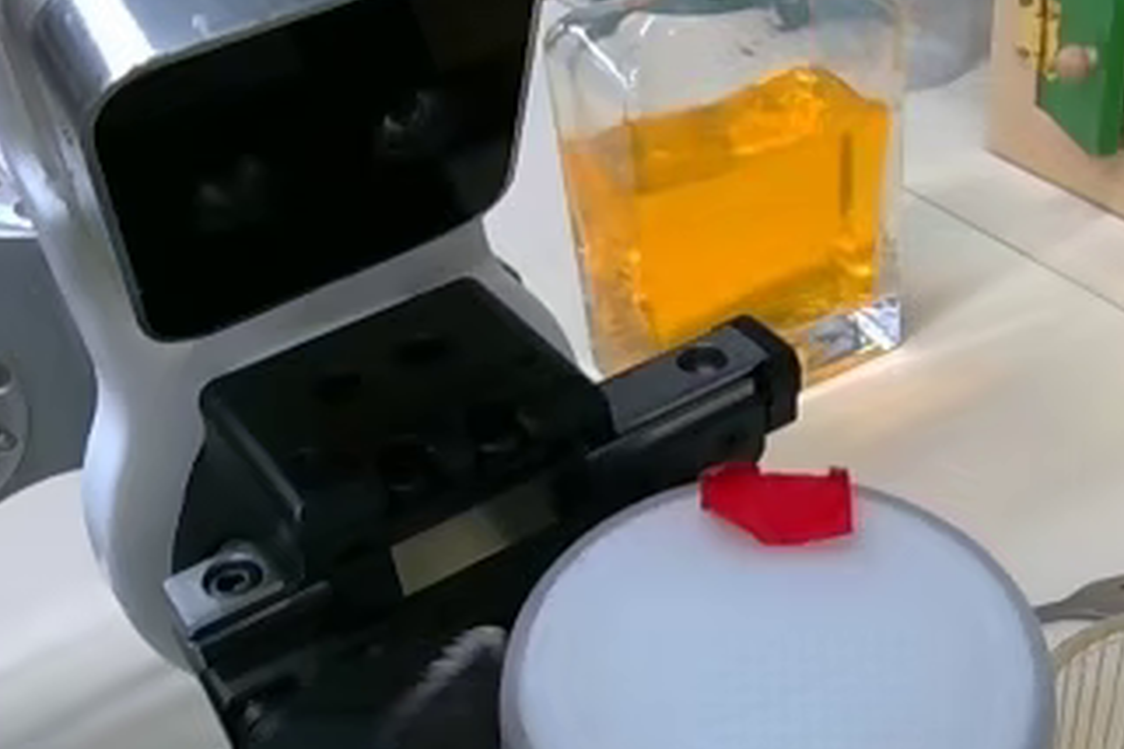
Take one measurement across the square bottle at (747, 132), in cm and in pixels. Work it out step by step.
Physical size ≈ 9.8 cm
Edges: (553, 127), (896, 137)
Size in pixels = √((896 − 553)² + (137 − 127)²) = 343 px
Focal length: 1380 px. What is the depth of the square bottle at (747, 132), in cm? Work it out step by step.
Depth = focal length × physical size ÷ size in pixels = 1380 × 9.8 ÷ 343 = 39.4 cm
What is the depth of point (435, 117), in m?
0.13
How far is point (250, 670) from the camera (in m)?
0.13
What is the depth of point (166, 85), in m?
0.11
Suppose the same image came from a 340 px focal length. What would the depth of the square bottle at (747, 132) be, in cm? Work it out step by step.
Depth = focal length × physical size ÷ size in pixels = 340 × 9.8 ÷ 343 = 9.7 cm
